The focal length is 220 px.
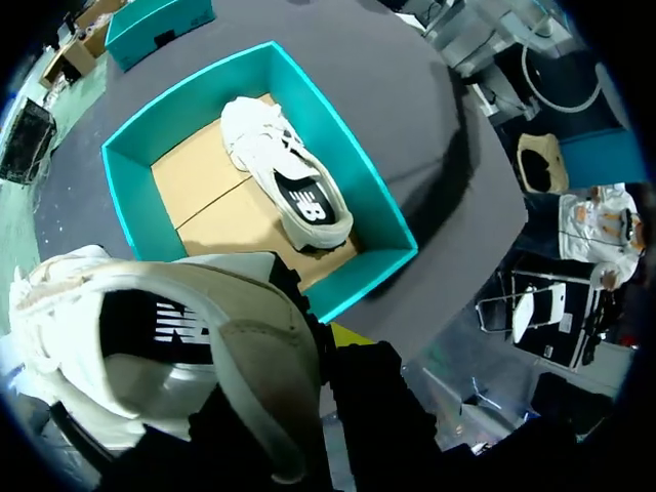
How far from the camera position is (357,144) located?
234mm

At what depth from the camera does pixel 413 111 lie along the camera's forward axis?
40.6cm

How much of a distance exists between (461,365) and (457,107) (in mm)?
2039

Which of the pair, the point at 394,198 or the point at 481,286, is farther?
the point at 481,286

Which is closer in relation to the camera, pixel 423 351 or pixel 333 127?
pixel 333 127

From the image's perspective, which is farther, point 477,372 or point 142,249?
point 477,372

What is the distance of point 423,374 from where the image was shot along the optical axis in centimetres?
136.8

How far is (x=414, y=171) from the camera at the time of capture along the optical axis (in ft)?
1.333

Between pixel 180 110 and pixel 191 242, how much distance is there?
0.223m

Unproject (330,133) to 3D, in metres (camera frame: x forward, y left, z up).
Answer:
(0.258, -0.013, 0.146)

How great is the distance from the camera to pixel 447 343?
54.89 inches

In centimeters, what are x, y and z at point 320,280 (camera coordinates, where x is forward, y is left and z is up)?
(36.6, 0.0, -6.0)

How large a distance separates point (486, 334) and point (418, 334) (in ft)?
6.127

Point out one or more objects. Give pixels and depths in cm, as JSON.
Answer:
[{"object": "shoe", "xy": [292, 177], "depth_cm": 24.3}]

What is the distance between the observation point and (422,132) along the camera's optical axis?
1.348ft

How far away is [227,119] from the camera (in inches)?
10.74

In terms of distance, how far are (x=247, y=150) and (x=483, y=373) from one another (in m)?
2.759

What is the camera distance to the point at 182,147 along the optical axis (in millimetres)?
312
